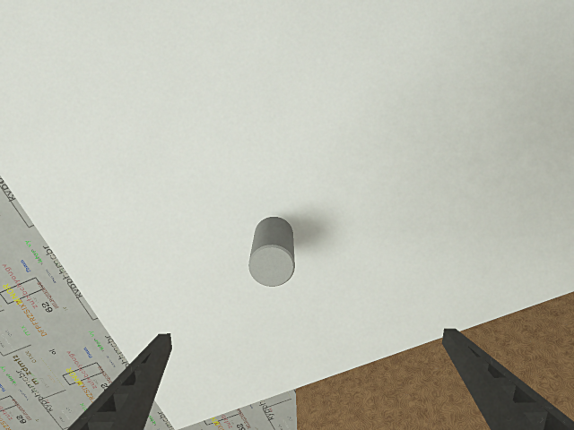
I want to know how far the surface at (556,366) is from the camera. Report lengths in inches. Return JSON.
Answer:
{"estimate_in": 27.0}
I want to know how far the cylinder at (272,253) is from the camera. Report lengths in inches. Return JSON.
Answer:
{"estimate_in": 10.5}
I want to know how far the surface at (67,85) is from the camera. Report lengths in inches. Return JSON.
Answer:
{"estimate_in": 11.3}
I want to know how far the surface at (368,199) is from the camera. Report lengths in inches. Return JSON.
Answer:
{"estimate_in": 12.4}
